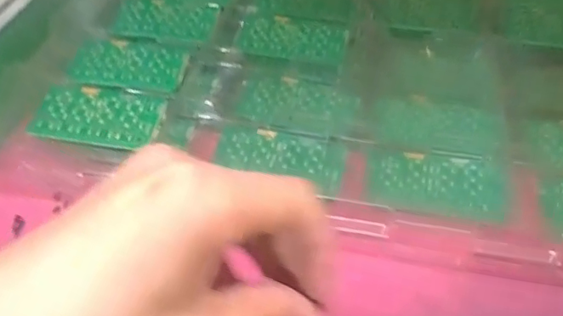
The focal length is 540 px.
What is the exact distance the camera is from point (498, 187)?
36.3 centimetres

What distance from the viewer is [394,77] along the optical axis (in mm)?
443

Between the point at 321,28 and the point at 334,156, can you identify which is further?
the point at 321,28

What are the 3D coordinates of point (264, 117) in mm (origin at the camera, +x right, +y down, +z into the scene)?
(-13, -31, 414)

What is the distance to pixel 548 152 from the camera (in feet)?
1.282

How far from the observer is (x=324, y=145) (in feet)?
1.269

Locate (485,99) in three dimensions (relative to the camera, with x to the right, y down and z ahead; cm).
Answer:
(16.3, -4.7, 42.7)

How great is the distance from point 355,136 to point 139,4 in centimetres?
24.4

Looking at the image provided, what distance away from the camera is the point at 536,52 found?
0.470 meters

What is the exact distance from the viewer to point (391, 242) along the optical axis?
0.327 meters

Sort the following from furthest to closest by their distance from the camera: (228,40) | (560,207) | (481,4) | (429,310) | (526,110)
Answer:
(481,4)
(228,40)
(526,110)
(560,207)
(429,310)

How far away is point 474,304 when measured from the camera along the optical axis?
31.1 centimetres

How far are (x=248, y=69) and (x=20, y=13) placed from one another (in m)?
0.252

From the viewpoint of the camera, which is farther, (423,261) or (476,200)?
(476,200)

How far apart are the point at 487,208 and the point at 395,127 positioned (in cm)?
9.1

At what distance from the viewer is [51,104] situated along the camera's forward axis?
39.0cm

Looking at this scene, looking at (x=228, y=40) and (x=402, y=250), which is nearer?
(x=402, y=250)

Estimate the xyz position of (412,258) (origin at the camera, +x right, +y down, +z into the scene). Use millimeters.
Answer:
(79, 61, 324)

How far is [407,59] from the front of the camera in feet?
1.496

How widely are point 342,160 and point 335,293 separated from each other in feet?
0.353

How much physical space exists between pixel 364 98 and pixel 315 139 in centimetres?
6.5

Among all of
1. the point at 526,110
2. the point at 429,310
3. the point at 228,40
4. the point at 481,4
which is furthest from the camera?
the point at 481,4

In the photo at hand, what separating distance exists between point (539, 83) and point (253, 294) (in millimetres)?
356
